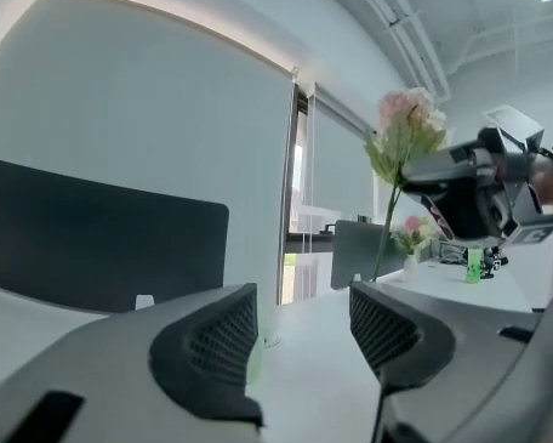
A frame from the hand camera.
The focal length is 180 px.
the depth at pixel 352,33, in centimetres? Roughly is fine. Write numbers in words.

eighty-two centimetres

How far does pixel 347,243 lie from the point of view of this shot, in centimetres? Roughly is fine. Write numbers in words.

fifty-nine centimetres

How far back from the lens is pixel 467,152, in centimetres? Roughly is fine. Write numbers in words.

twelve centimetres

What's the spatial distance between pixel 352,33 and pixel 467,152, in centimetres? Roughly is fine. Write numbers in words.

one hundred forty-seven centimetres

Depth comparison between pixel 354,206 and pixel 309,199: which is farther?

pixel 354,206

